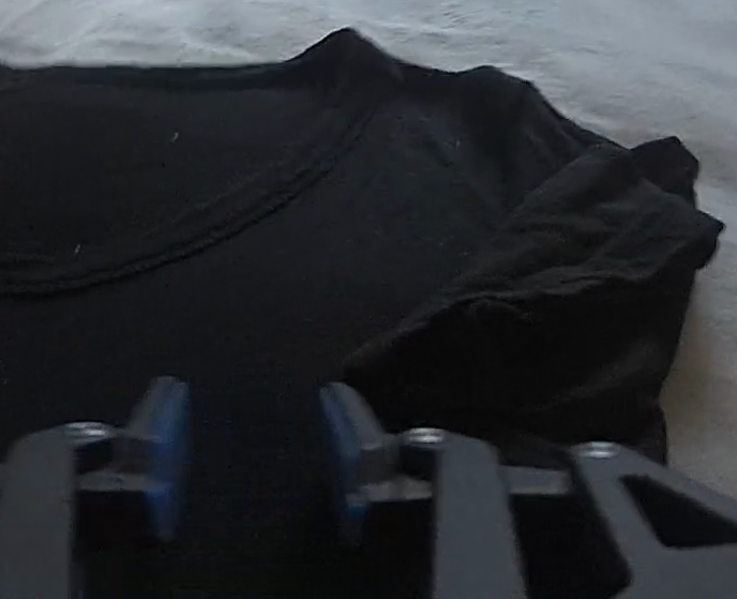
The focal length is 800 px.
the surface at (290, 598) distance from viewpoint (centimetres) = 14.1
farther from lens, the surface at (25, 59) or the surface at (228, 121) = surface at (25, 59)
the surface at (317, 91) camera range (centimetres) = 30.0
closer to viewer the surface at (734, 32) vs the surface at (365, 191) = surface at (365, 191)
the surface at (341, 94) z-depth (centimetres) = 29.4
